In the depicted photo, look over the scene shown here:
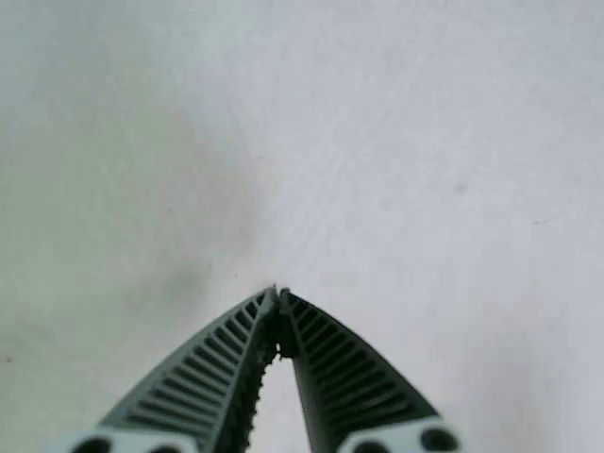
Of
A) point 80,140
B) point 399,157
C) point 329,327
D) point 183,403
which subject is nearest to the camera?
point 183,403

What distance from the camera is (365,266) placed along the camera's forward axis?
0.153m

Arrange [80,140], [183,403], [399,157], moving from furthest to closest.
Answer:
1. [399,157]
2. [80,140]
3. [183,403]

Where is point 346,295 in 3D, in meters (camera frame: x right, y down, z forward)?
(0.016, 0.024, 0.150)

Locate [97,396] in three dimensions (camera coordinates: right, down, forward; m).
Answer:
(-0.062, 0.052, 0.130)

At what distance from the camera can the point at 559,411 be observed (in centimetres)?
16.7

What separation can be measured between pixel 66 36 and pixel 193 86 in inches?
1.62

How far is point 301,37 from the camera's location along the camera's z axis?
0.501 feet

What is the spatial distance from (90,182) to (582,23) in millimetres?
206

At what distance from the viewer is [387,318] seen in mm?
153

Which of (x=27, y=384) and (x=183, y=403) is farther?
(x=27, y=384)

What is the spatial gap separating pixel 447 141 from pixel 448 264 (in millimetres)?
47

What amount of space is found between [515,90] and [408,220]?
71 mm

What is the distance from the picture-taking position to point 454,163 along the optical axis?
0.163m

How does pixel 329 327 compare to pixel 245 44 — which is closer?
pixel 329 327

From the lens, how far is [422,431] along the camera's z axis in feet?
0.247

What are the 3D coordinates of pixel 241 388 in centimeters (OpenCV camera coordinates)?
(-1.3, 3.4, 9.0)

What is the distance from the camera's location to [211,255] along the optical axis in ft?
0.461

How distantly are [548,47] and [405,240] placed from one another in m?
0.104

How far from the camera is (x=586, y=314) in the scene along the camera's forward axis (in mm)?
172

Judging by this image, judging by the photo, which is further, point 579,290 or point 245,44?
point 579,290

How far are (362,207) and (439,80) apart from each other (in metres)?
0.059

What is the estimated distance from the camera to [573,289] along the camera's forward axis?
172 mm
